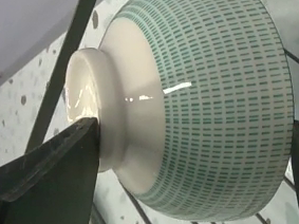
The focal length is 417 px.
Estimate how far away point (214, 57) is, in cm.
13.2
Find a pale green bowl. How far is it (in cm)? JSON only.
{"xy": [201, 94], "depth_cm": 13.0}
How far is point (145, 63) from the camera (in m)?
0.136
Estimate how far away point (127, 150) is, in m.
0.141
